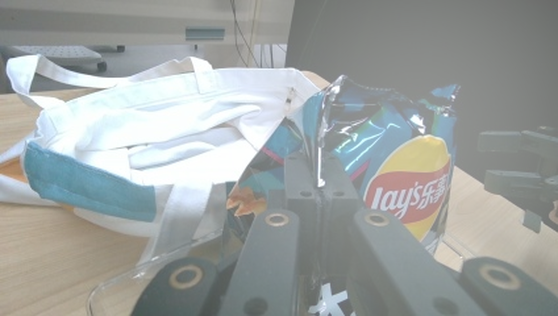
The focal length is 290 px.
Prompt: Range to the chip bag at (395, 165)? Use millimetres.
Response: 131 millimeters

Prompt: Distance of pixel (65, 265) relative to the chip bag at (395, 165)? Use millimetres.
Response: 269 millimeters

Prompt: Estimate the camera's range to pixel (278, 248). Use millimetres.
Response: 62 millimeters

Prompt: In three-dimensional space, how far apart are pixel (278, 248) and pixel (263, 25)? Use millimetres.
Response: 1725 millimeters

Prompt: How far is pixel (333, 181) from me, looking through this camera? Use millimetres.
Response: 90 millimeters

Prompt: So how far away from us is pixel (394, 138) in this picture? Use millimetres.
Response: 127 millimeters

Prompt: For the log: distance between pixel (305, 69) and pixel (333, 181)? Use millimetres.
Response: 1527 millimeters

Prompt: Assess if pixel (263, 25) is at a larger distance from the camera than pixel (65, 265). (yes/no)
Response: yes

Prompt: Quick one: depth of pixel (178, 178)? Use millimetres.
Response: 329 millimeters

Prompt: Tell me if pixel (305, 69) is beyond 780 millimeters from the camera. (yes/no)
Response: yes

